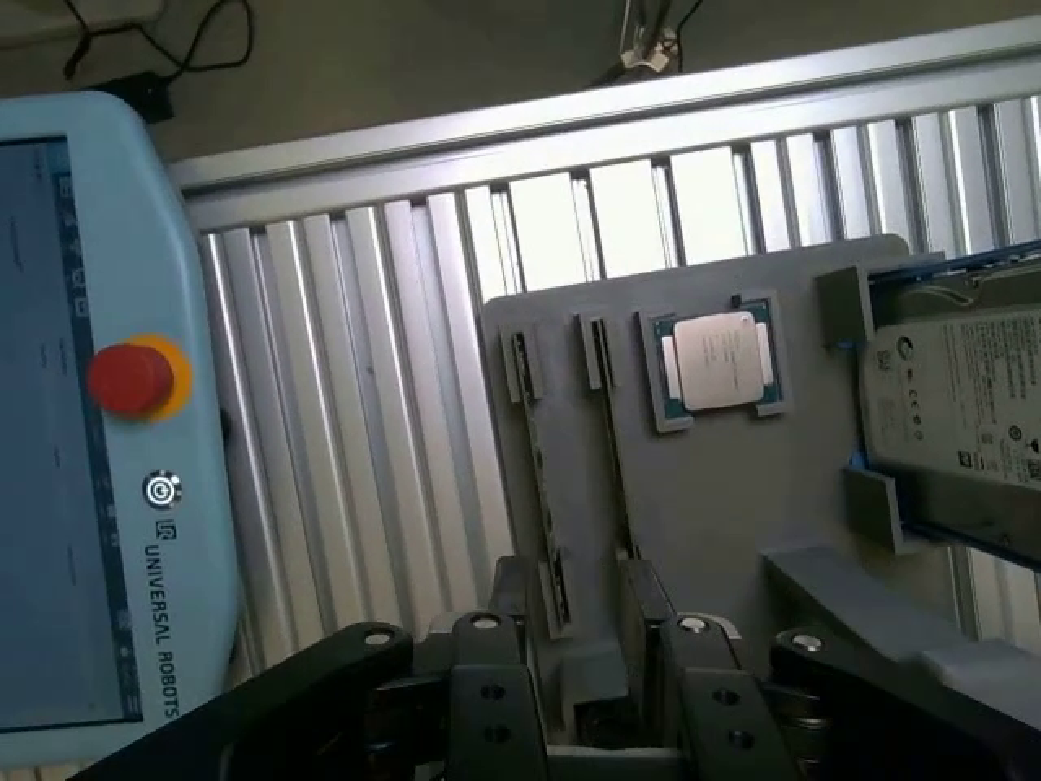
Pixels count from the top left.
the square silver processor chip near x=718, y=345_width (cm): 4
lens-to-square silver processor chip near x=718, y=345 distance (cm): 29
